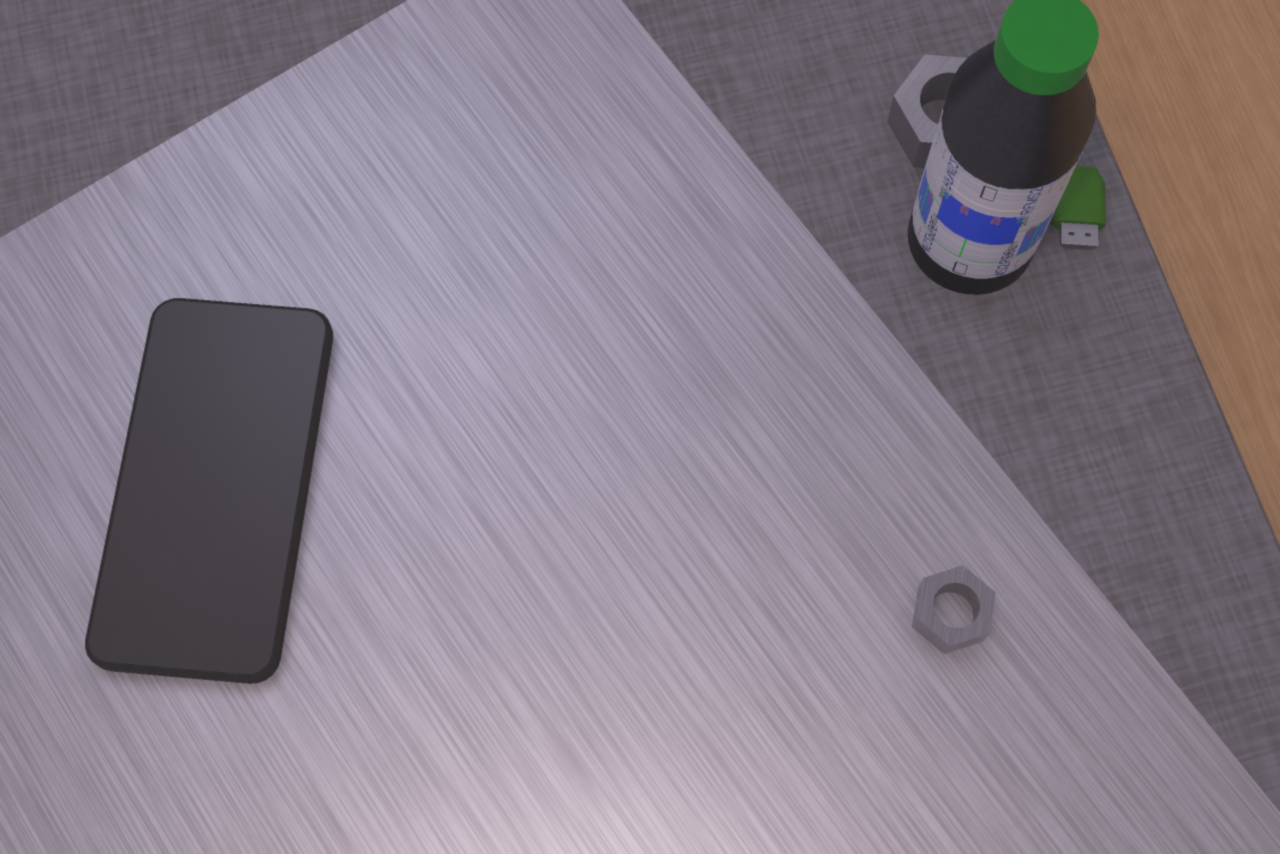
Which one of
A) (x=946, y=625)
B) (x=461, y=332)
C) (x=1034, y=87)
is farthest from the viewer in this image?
(x=461, y=332)

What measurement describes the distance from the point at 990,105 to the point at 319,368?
0.261 m

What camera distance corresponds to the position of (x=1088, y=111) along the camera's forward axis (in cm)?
57.0

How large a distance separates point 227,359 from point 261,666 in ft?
0.386

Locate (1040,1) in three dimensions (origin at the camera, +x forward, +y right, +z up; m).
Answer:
(0.544, 0.124, 0.132)

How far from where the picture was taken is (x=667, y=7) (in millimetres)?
711

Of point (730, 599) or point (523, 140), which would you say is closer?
point (730, 599)

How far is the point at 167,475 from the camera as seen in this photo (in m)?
0.635

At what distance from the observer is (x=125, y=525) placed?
0.629 meters

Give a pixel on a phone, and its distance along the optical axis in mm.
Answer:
(211, 492), 633 mm

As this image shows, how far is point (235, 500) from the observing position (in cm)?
63.2

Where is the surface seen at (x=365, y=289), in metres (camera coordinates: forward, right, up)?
(0.669, -0.105, 0.053)

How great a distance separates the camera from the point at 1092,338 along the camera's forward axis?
2.165 feet

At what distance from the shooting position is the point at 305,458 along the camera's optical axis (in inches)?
25.09

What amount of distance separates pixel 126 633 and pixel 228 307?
128 mm

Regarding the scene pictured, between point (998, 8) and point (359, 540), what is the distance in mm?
333

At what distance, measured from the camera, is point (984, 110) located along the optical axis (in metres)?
0.565

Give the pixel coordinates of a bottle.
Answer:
(1005, 147)

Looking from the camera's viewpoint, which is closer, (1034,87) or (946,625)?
(1034,87)
